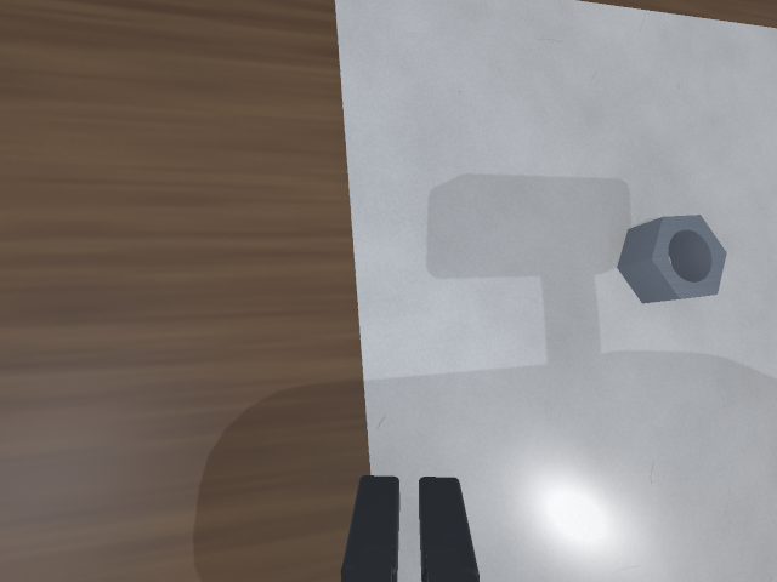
Advance the TCP 3 cm along its approach direction: would it remain short of the nut? Yes or no? Yes.
The surface at (506, 240) closer than 10 cm to the fingertips? Yes or no? Yes.
To center the gripper on the surface at (493, 76), go left or right? Right.
Horizontally speaking, is the nut right of the tool tip? Yes or no? Yes.
Can you tell how far the surface at (493, 76) is from the camera? Roughly 13.1 cm.
